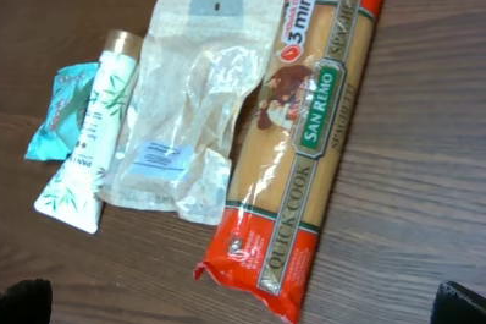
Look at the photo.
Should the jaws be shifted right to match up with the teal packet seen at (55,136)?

no

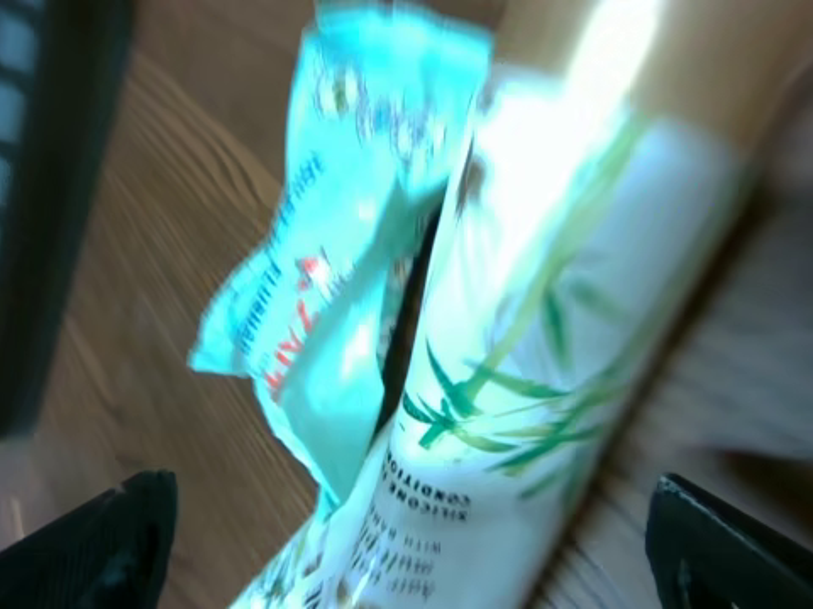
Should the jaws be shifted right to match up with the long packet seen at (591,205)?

yes

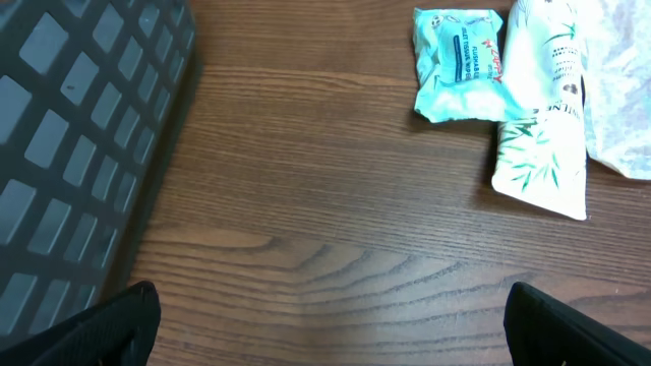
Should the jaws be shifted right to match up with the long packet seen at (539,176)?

yes

